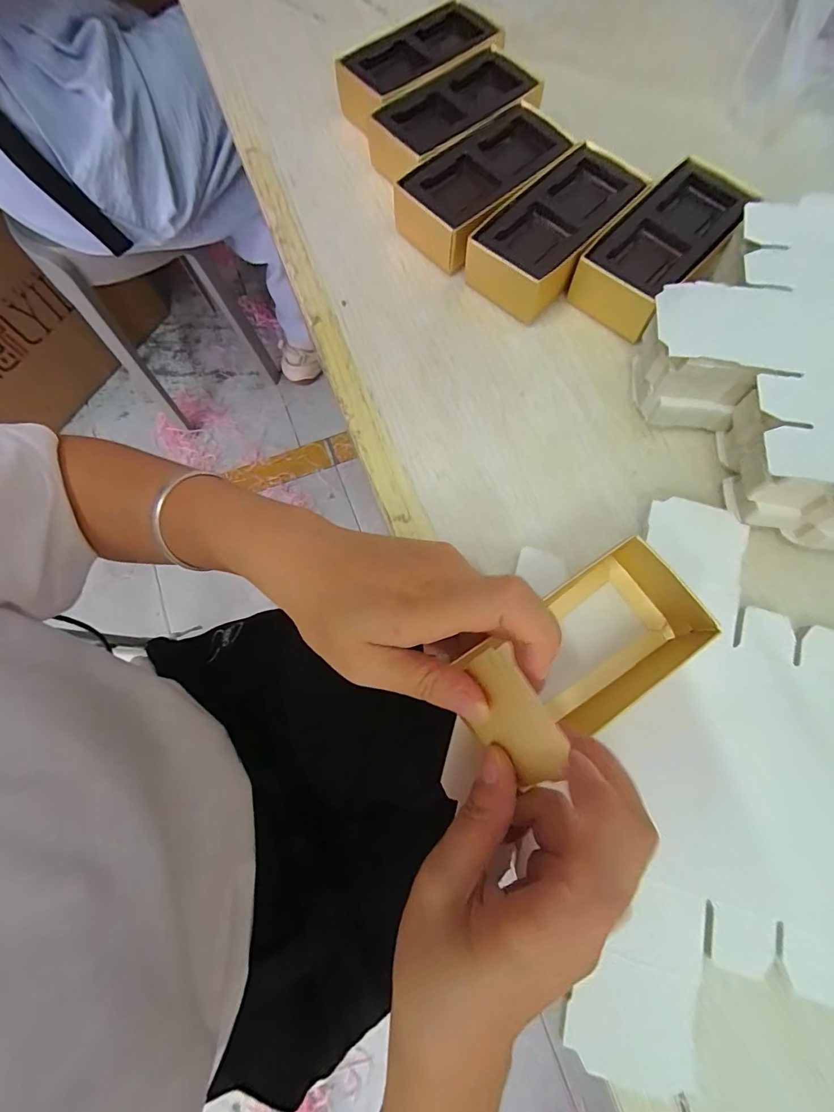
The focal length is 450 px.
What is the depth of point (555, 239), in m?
0.27
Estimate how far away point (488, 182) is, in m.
0.28
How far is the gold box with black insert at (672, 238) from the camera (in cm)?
28.5
